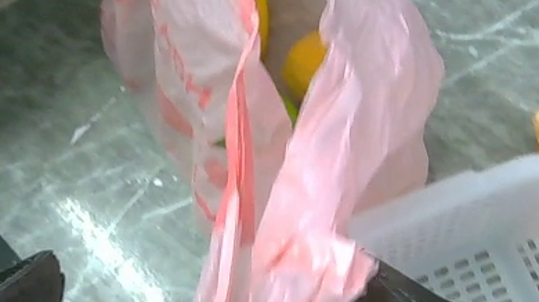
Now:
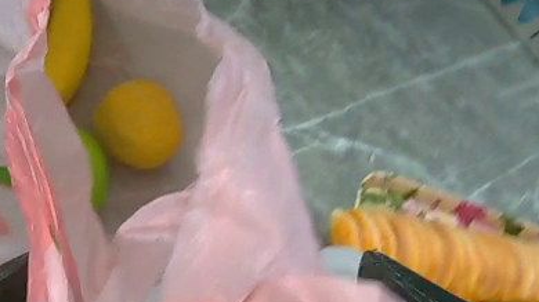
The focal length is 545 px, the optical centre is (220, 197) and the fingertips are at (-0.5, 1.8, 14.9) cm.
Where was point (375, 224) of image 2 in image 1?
out of view
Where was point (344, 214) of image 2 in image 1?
out of view
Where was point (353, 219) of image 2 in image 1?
out of view
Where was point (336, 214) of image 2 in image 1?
out of view
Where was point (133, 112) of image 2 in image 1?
[315, 63]
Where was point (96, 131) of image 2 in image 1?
[287, 86]
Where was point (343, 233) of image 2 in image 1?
out of view
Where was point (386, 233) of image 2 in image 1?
out of view
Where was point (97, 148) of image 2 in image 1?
[291, 105]
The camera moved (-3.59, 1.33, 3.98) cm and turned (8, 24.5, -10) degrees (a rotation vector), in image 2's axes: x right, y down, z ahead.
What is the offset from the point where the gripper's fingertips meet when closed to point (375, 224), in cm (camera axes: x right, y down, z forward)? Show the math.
Same point in image 1: out of view, so can't triangulate
Depth: about 39.0 cm
Right of the camera = (x - centre x) * depth / focal length = (375 - 220) * 39.0 / 545 = 11.1 cm
Down from the camera = (y - centre y) * depth / focal length = (224 - 197) * 39.0 / 545 = 1.9 cm
From the fingertips = (right, down, depth) - fingertips = (11.1, 1.9, 39.0) - (-0.5, 1.8, 14.9) = (11.6, 0.1, 24.1) cm
Between the fingers? no
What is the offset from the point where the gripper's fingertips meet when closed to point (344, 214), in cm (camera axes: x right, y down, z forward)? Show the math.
Same point in image 1: out of view, so can't triangulate
Depth: about 39.3 cm
Right of the camera = (x - centre x) * depth / focal length = (344 - 220) * 39.3 / 545 = 8.9 cm
Down from the camera = (y - centre y) * depth / focal length = (214 - 197) * 39.3 / 545 = 1.2 cm
From the fingertips = (right, down, depth) - fingertips = (8.9, 1.2, 39.3) - (-0.5, 1.8, 14.9) = (9.4, -0.6, 24.4) cm
Between the fingers? no
